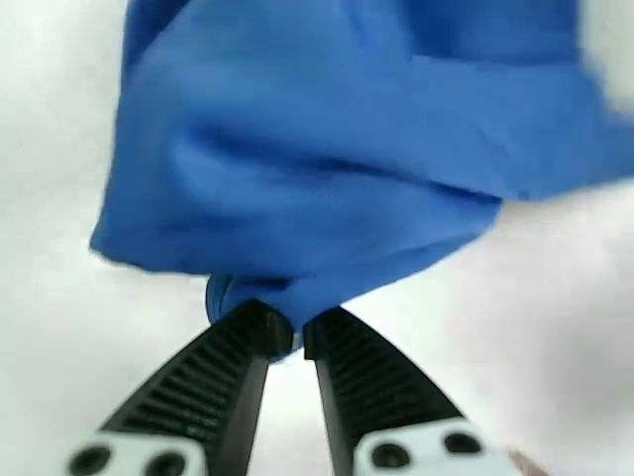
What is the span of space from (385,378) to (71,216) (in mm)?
169

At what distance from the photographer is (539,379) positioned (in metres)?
0.22

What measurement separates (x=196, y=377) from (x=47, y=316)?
165 mm

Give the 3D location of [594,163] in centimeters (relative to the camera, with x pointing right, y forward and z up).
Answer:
(11.2, 18.0, 3.0)

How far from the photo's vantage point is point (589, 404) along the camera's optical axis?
22.8 cm

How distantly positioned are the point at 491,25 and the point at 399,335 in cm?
13.8

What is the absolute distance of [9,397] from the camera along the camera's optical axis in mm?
234

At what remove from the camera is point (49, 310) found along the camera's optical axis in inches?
8.58

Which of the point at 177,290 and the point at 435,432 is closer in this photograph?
the point at 435,432

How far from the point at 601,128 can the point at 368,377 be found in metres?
0.15

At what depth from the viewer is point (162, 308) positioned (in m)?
0.22

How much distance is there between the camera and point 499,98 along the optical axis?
17.0cm

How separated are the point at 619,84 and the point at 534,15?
0.151 feet

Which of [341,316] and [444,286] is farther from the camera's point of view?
[444,286]

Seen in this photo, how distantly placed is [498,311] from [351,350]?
13.3 centimetres

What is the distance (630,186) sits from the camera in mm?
192

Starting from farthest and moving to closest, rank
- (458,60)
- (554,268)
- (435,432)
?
(554,268) → (458,60) → (435,432)

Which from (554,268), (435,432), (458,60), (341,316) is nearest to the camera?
(435,432)

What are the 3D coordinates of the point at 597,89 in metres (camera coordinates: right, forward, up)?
(0.110, 0.175, 0.058)

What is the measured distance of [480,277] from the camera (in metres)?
0.21

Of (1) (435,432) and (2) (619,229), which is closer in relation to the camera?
(1) (435,432)

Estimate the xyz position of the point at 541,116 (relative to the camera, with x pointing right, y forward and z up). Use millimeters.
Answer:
(87, 174, 47)

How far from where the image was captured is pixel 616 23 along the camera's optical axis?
6.65 inches
